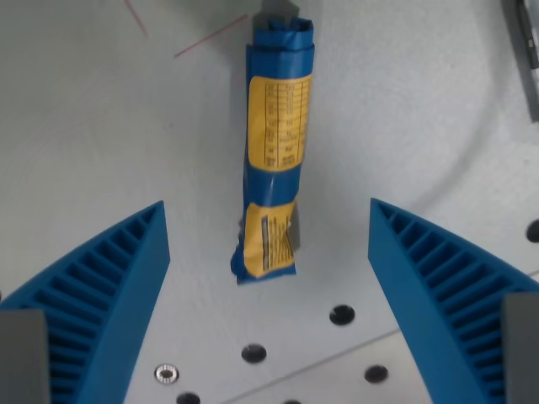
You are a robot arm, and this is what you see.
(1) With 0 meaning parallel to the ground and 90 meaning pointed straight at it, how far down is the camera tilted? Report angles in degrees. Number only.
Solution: 65
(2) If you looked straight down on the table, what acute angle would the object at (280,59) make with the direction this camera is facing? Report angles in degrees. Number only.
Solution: 6
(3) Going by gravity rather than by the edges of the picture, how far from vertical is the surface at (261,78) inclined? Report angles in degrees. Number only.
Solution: 53
